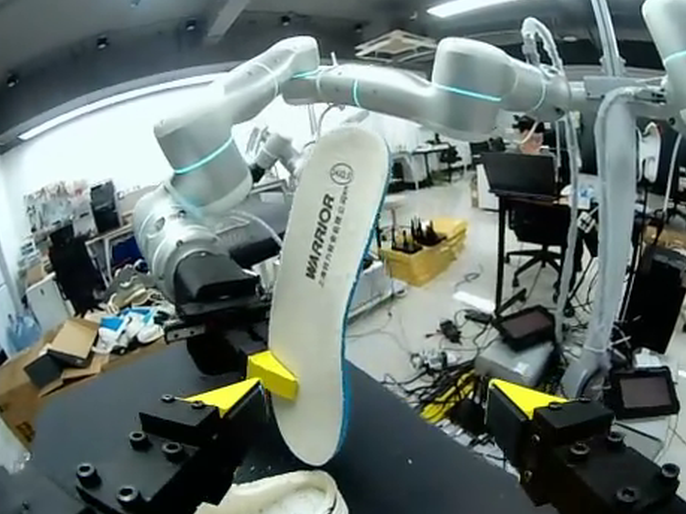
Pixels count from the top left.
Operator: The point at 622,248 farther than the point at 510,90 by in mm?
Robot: 150 mm
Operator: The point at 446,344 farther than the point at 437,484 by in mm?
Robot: 1356 mm
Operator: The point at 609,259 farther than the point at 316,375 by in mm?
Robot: 431 mm
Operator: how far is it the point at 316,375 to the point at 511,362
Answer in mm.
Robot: 998 mm
